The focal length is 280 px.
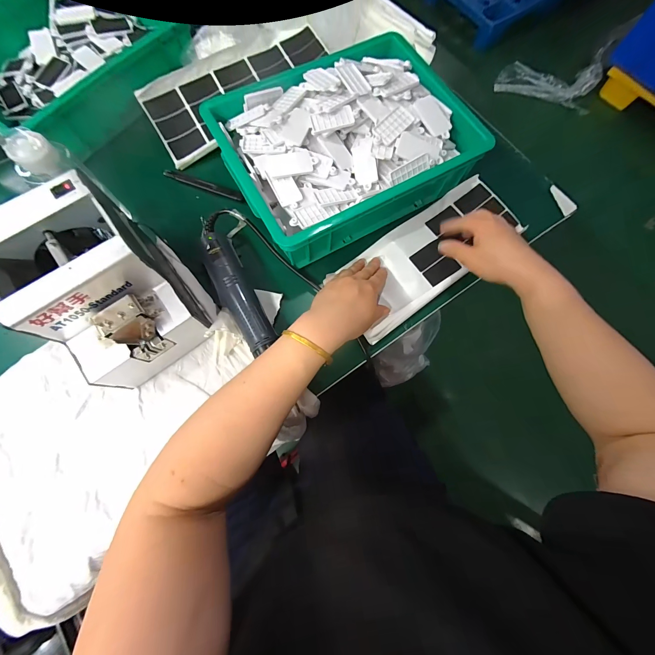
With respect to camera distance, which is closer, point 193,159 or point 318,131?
point 318,131

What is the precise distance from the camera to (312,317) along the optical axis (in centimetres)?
31.0

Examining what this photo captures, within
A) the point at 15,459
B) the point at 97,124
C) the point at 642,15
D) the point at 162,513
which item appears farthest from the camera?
the point at 642,15

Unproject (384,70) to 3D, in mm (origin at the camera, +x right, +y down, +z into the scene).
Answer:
(86, -388, 429)

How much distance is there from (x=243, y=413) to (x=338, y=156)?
37.1 cm

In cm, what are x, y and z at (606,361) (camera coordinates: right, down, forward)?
(29.8, 3.6, 30.3)

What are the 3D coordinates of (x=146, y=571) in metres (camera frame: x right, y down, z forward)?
(-0.125, 0.168, 0.196)

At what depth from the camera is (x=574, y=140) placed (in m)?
1.472

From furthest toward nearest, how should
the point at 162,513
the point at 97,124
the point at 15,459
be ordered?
the point at 97,124, the point at 15,459, the point at 162,513

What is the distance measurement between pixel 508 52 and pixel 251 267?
213.1 centimetres

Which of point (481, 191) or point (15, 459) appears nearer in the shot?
point (15, 459)

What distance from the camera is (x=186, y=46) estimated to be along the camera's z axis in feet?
1.563

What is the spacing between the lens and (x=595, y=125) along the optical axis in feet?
4.670

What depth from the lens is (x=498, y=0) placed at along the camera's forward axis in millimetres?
1359

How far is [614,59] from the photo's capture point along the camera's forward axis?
1.288 meters

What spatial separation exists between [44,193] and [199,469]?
1.020ft

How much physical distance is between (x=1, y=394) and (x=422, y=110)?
67.2cm

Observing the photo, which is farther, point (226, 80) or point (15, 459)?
point (226, 80)

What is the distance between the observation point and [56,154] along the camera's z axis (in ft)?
1.088

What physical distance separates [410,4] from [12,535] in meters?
2.439

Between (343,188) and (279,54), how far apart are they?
0.282 m

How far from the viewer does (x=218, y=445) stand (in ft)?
0.798

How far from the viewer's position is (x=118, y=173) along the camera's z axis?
17.95 inches
